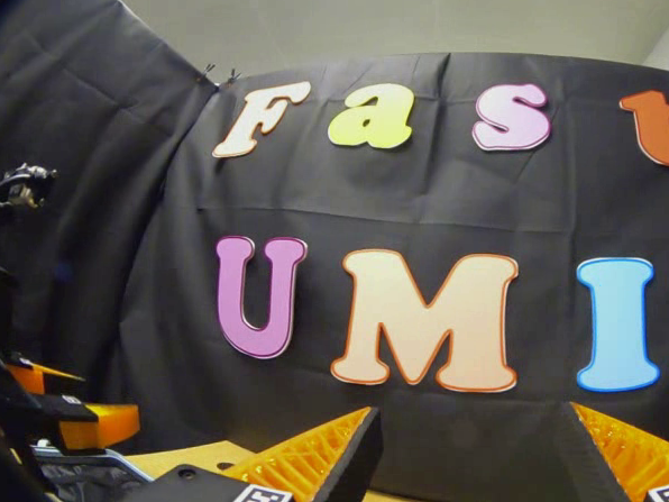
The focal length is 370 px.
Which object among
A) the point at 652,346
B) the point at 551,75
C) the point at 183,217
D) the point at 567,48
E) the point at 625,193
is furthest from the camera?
the point at 567,48

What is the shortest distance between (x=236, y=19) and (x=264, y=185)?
2317 millimetres

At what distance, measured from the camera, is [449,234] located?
74.4 cm

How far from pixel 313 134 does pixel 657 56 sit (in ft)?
7.466

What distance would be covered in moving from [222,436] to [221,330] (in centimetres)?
32.2

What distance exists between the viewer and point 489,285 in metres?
0.678

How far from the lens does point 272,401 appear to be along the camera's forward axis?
2.512 ft

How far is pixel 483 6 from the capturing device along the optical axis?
165.3 centimetres

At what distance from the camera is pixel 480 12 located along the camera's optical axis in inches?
67.70

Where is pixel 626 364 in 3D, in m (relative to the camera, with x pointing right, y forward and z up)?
(0.545, 0.499, -0.267)

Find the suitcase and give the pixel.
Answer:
[81, 486]

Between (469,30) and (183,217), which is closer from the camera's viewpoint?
(183,217)

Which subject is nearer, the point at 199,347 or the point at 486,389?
the point at 486,389

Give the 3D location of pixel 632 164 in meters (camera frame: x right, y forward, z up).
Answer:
(0.674, 0.607, 0.245)

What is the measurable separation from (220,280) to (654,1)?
8.666ft

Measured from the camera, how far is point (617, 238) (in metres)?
0.588

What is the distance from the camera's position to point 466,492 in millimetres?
551

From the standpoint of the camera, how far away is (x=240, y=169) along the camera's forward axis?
1032 millimetres
